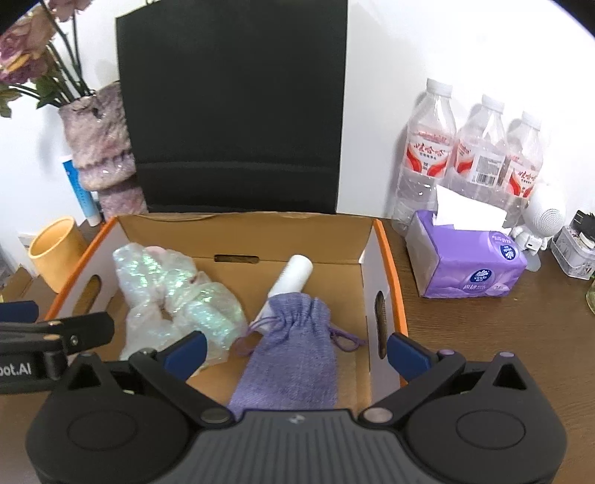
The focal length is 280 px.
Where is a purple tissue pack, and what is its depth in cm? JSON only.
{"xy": [469, 261], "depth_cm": 25.8}
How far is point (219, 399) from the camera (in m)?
0.22
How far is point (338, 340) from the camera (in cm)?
26.7
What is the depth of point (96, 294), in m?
0.27
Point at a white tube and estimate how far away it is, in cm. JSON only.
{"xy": [292, 285], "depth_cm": 28.4}
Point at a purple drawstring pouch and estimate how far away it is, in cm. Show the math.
Location: (294, 354)
Opposite edges: (254, 348), (337, 380)
Span in the image = √((337 - 254)² + (380 - 348)²) = 89 px
Physical span ≈ 8.0 cm
Depth = focal length × physical span / span in the image = 280 × 8.0 / 89 = 25.2 cm
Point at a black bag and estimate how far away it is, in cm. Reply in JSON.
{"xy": [234, 104], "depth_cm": 23.0}
